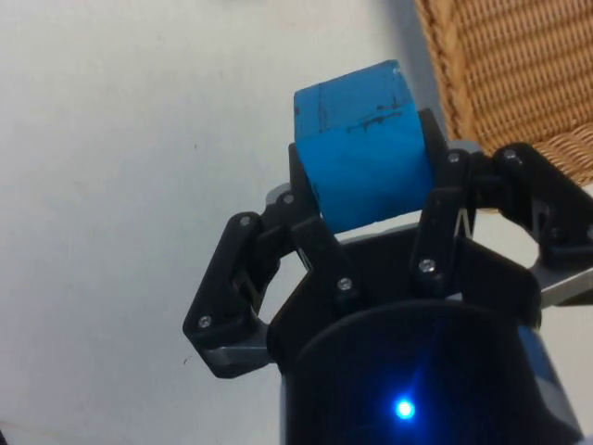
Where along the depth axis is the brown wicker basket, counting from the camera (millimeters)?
486 mm
